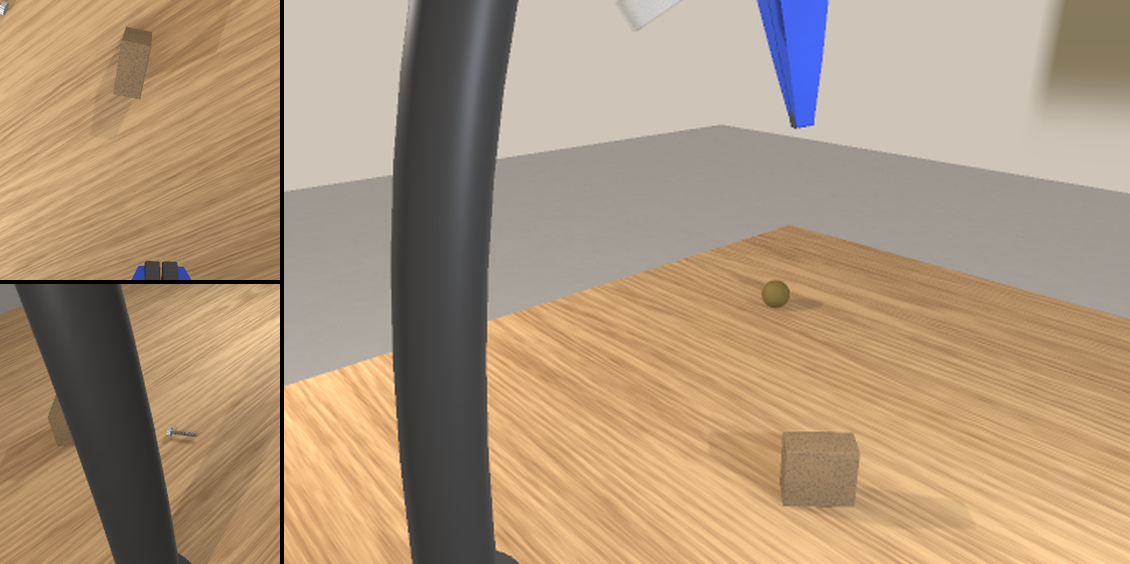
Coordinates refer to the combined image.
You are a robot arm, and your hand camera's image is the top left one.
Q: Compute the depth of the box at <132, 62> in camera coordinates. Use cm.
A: 34.4
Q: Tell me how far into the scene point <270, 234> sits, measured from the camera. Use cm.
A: 55.1
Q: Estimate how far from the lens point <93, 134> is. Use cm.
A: 46.1
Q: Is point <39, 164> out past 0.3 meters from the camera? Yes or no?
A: yes
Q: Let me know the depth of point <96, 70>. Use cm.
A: 40.9
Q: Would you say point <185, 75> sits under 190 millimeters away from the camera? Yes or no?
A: no
